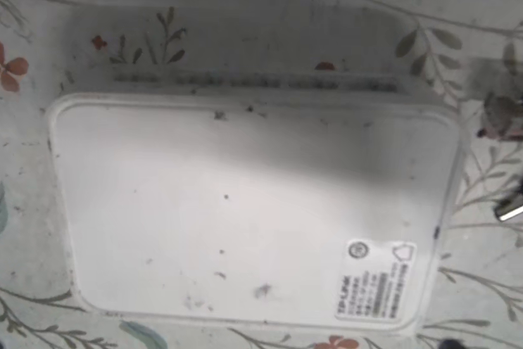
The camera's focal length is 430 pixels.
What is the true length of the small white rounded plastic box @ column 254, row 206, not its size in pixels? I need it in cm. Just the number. 10.0
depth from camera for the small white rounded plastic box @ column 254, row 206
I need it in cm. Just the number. 11.2
